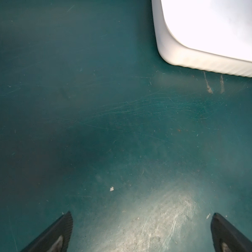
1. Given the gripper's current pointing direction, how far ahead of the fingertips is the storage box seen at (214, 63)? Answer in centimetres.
28 cm
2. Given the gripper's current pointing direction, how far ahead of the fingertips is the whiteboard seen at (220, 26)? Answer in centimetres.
34 cm
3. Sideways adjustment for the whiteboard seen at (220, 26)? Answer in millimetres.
189 mm to the right
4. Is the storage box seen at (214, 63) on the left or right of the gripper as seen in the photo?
right
